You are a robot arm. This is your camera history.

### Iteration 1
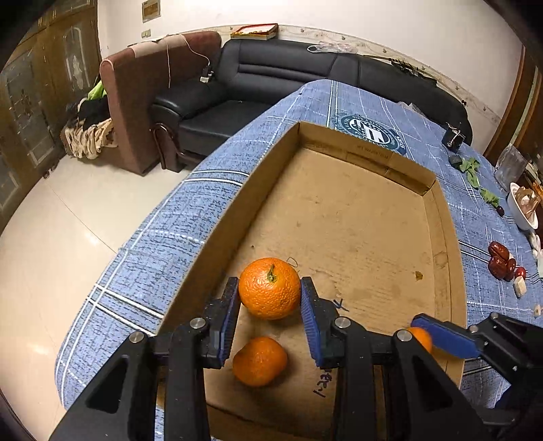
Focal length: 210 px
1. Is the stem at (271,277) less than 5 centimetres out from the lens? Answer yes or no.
No.
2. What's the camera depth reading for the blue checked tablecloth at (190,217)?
17.1 centimetres.
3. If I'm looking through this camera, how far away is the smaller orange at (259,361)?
9.2 centimetres.
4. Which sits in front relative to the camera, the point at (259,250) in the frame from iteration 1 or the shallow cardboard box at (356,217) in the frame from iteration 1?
The point at (259,250) in the frame from iteration 1.

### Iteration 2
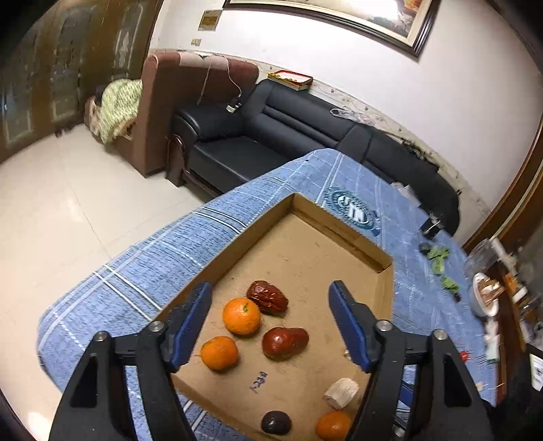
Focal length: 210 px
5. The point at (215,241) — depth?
24.3 centimetres.
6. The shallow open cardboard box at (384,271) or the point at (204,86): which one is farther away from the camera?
The point at (204,86).
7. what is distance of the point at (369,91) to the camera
117.8 centimetres.

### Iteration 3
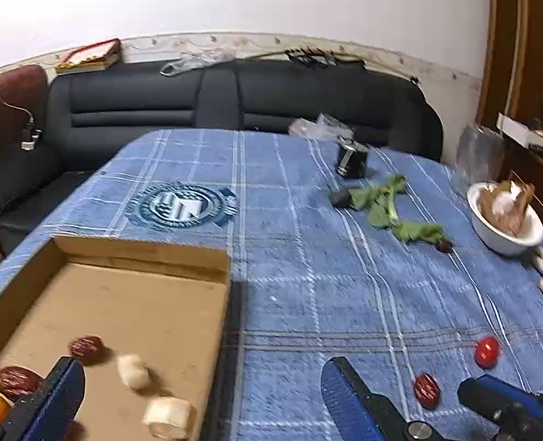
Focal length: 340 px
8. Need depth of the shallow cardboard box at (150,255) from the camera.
32.2 centimetres.
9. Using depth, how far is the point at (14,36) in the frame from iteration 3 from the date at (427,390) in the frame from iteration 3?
232.2 centimetres.
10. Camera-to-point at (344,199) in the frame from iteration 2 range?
45.6 centimetres.

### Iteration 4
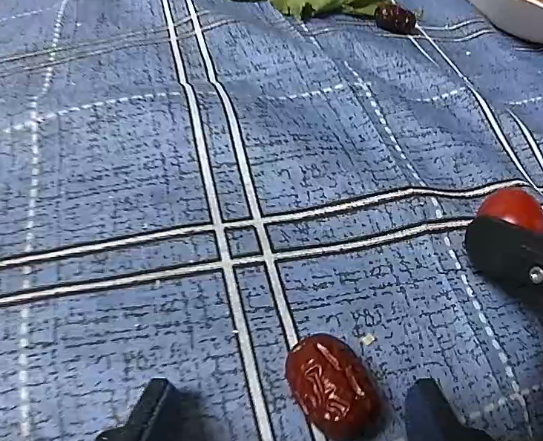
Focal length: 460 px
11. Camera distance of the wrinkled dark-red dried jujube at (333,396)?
11.2 centimetres.

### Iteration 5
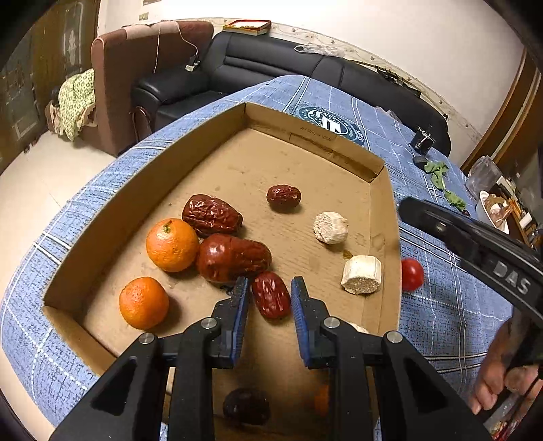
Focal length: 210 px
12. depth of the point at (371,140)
36.3 centimetres.
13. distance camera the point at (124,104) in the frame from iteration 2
115.8 centimetres.
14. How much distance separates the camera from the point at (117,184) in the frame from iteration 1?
126.9 centimetres.

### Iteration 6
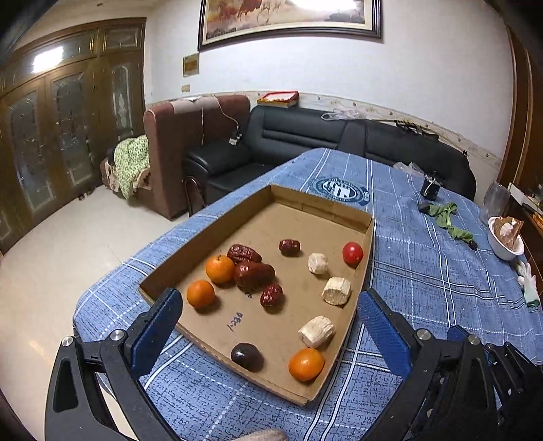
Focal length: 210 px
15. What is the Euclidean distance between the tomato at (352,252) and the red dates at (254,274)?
13.9 centimetres.
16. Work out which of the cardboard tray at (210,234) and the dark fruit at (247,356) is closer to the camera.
The dark fruit.
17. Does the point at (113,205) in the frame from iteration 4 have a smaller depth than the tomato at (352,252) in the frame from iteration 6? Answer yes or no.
Yes.
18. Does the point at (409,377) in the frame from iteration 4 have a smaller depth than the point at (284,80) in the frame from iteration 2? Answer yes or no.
Yes.
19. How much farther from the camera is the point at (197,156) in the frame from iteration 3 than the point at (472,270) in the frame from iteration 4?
44.9 centimetres.
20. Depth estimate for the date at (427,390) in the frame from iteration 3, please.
23.3 centimetres.
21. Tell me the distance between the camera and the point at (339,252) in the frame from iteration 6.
30.3 centimetres.
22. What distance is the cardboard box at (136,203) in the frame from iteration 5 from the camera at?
13.4 centimetres.
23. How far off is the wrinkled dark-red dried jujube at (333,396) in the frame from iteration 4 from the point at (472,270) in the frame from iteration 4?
8.2 centimetres.
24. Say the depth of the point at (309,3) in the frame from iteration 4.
26.9 centimetres.
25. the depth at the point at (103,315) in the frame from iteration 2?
13.3 centimetres.
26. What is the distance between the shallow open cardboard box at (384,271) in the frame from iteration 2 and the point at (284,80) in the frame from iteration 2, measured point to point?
154.7 centimetres.
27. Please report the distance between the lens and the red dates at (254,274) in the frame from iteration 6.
23.0 centimetres.
